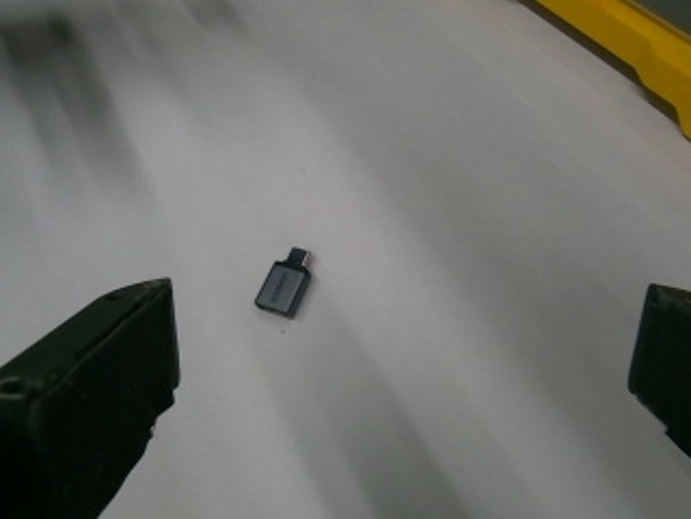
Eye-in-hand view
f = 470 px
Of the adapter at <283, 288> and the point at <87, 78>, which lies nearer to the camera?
the adapter at <283, 288>
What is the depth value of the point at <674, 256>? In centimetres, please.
16.9cm
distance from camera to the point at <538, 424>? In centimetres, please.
14.7cm
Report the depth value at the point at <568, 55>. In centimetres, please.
22.5cm
